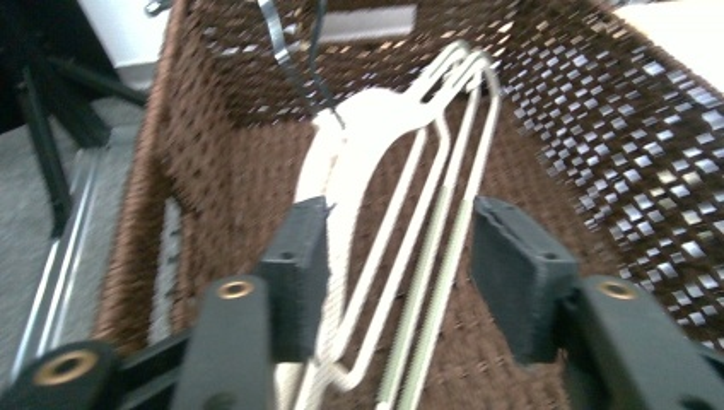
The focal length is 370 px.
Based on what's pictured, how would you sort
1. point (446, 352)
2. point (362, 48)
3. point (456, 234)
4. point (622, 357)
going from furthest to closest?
1. point (362, 48)
2. point (456, 234)
3. point (446, 352)
4. point (622, 357)

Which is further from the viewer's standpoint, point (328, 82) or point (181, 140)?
point (328, 82)

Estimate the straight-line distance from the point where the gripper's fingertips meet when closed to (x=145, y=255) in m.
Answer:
0.10

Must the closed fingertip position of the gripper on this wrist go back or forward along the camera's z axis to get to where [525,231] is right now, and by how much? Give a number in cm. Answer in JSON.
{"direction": "back", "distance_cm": 3.1}

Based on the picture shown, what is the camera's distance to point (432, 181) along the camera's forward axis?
0.29m

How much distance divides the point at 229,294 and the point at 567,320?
0.06 m

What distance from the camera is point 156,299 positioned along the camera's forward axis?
14.2 cm

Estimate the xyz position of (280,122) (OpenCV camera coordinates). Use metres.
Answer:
(-0.071, -0.073, 0.330)

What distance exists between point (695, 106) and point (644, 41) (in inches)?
1.82

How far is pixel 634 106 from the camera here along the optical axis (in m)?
0.21

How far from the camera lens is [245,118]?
1.050 ft

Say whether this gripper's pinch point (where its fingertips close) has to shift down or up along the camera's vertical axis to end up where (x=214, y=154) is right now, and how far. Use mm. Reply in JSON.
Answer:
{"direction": "up", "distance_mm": 40}

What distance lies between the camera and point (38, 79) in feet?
3.05

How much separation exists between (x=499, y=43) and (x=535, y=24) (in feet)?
0.12

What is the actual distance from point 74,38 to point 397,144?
1.14 m

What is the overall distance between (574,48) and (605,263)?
148 mm

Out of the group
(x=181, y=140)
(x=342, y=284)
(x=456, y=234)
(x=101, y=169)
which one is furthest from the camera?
(x=101, y=169)

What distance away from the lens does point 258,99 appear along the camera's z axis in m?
0.31

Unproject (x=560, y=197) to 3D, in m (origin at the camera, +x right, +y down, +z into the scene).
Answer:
(0.153, -0.005, 0.281)

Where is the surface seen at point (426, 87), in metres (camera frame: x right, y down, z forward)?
(0.059, -0.105, 0.333)

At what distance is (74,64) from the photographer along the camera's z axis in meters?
1.01

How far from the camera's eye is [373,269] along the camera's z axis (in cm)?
24.8

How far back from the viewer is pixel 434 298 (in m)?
0.24

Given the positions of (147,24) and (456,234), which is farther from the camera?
(147,24)

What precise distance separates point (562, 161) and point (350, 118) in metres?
0.17

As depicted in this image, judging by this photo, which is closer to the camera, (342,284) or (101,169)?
(342,284)

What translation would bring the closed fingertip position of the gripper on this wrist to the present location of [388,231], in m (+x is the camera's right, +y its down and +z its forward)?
(0.009, 0.013, 0.152)
